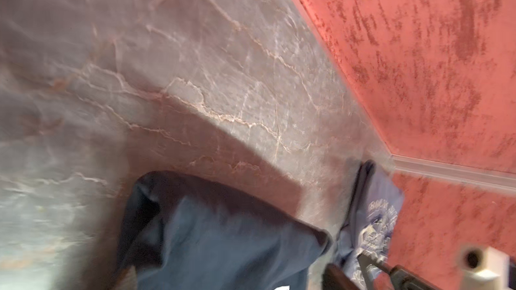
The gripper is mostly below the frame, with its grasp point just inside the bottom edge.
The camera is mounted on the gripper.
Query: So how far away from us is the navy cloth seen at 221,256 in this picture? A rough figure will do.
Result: 5 inches
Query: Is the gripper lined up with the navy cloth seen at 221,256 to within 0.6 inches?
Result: Nope
